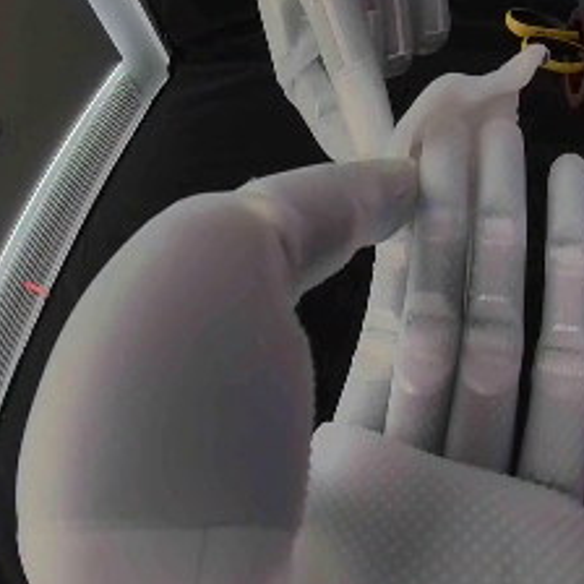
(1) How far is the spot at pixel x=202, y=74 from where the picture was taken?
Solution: approximately 125.4 centimeters
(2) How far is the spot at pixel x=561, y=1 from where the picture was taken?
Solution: approximately 68.6 centimeters
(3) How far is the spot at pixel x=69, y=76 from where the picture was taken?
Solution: approximately 108.0 centimeters
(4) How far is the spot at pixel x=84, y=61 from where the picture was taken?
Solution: approximately 111.0 centimeters
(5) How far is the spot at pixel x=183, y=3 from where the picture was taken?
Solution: approximately 118.8 centimeters
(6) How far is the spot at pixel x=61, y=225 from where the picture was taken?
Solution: approximately 113.5 centimeters
